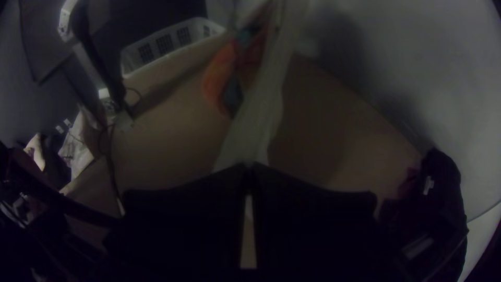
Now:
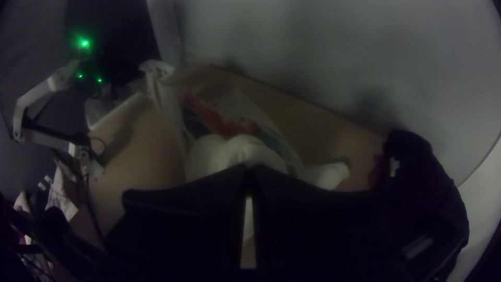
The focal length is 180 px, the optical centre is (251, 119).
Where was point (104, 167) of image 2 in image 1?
[134, 120]
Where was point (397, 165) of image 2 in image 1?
[431, 185]
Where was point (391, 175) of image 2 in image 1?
[424, 193]
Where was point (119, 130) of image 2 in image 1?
[156, 83]
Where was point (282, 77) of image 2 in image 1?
[335, 63]
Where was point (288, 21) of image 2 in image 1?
[353, 10]
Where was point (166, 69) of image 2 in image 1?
[215, 30]
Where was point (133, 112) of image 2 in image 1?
[175, 67]
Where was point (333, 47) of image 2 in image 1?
[393, 49]
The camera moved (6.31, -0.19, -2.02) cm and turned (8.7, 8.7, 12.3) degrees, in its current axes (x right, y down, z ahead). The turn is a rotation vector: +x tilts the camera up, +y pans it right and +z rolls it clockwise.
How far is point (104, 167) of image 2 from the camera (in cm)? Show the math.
Same point in image 1: (134, 120)
Lens distortion: too large to triangulate
Depth by eye ≈ 43.5 cm
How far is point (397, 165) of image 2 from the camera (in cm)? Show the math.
Same point in image 1: (431, 185)
Lens distortion: too large to triangulate
Depth by eye ≈ 25.4 cm
